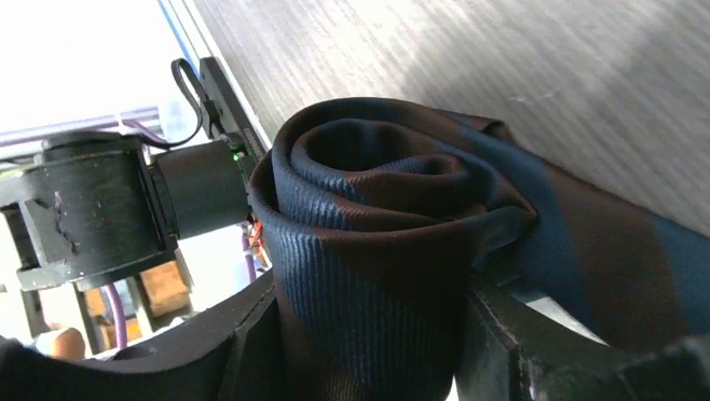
### What distance separates the spot at 578,307 from the camera (cm)? Roughly is fine.
About 12 cm

### Tell me how far it is between the spot at 578,307 and the spot at 626,187. Give it in cm. Roughly is fine.
About 3 cm

### The spot at 424,112 vs the spot at 581,318: is the first one farther from the camera?
Yes

### Note to self: check how much farther the spot at 533,285 is from the camera than the spot at 626,187. Give it in cm. Roughly is fine.
About 2 cm

